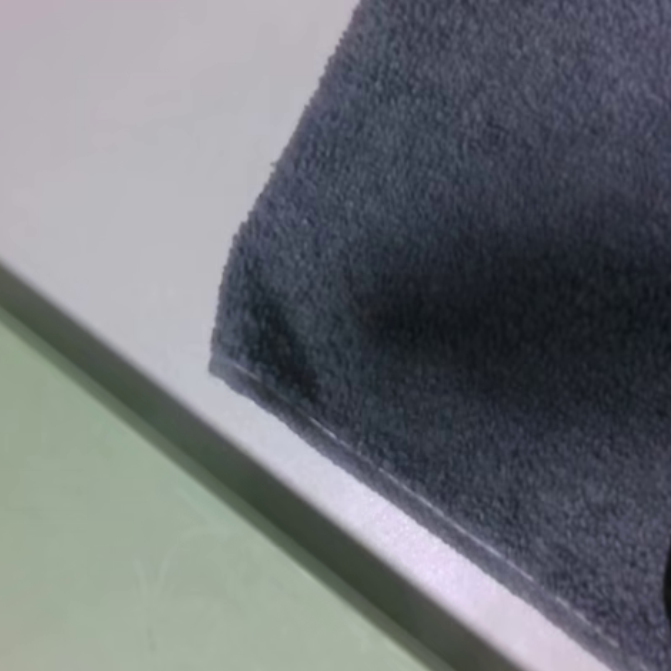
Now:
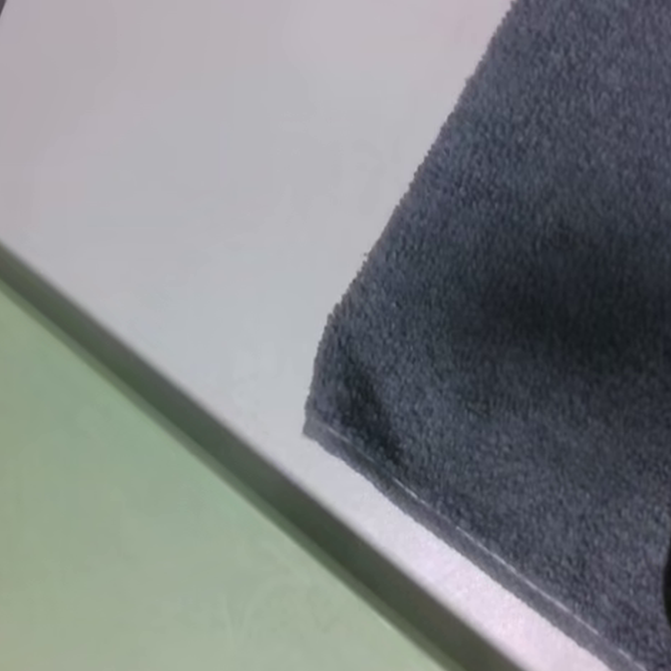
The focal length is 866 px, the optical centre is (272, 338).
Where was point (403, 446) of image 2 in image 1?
[320, 381]
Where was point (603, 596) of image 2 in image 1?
[538, 539]
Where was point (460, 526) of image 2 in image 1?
[383, 467]
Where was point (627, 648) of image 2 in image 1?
[565, 596]
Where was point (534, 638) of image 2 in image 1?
[466, 584]
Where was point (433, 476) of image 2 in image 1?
[353, 413]
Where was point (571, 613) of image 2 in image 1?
[504, 558]
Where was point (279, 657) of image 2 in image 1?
[197, 612]
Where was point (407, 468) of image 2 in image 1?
[325, 407]
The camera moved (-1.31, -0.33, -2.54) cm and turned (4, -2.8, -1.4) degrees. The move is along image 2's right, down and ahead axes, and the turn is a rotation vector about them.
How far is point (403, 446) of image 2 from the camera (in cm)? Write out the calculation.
Same point in image 1: (320, 381)
Lens distortion: small
Corrected for the turn = (320, 381) rotated by (-4, 2.8, 1.4) degrees = (361, 444)
Disparity in x = 361 - 403 = -42 px
Pixels from centre = 361 - 272 = 89 px
Depth = (focal length * move right - pixels from centre * move ahead) / disparity = (866 * (-1.31) - 89 * (-2.54)) / (-42) = (-1134.46 - (-226.06)) / (-42) = -908.4 / (-42) = 21.6 cm
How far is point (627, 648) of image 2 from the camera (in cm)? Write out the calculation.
Same point in image 1: (565, 596)
Lens distortion: small
Corrected for the turn = (565, 596) rotated by (-4, 2.8, 1.4) degrees = (613, 677)
Disparity in y = 677 - 648 = 29 px
Pixels from centre = 677 - 338 = 339 px
Depth = (focal length * move down - pixels from centre * move ahead) / disparity = (866 * (-0.33) - 339 * (-2.54)) / 29 = (-285.78 - (-861.06)) / 29 = 575.28 / 29 = 19.8 cm
